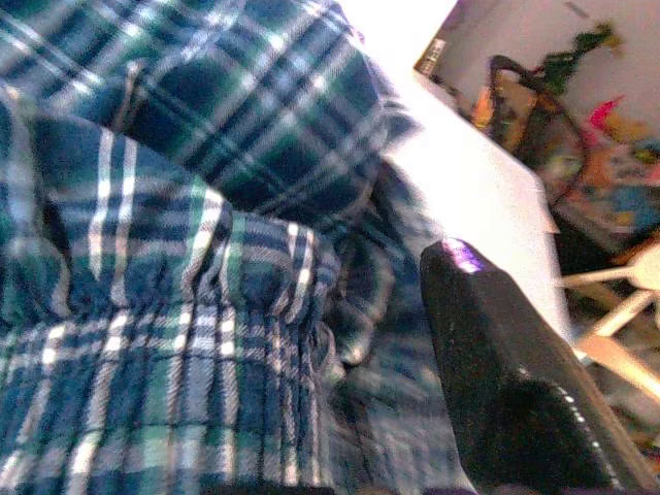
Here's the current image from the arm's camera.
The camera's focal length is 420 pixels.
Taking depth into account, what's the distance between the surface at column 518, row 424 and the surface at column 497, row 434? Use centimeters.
About 0.5 centimetres.

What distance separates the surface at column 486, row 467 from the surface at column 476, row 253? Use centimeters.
Around 4.0 centimetres, point to point.

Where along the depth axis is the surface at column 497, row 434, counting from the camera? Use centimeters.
Around 6.4 centimetres.

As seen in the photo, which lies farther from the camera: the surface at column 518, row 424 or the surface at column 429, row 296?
The surface at column 429, row 296 is further away.

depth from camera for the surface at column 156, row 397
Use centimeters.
It's roughly 7.5 centimetres from the lens.

